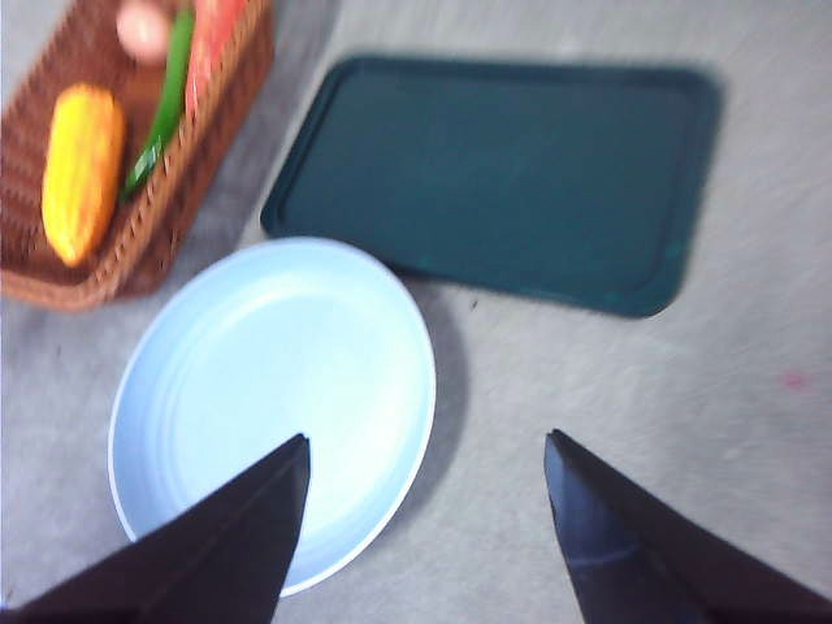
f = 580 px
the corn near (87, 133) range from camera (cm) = 41.3
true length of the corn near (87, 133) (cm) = 13.5
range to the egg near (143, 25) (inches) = 18.2
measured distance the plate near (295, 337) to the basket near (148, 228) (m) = 0.109
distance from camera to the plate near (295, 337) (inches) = 14.2
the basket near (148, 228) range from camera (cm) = 35.5
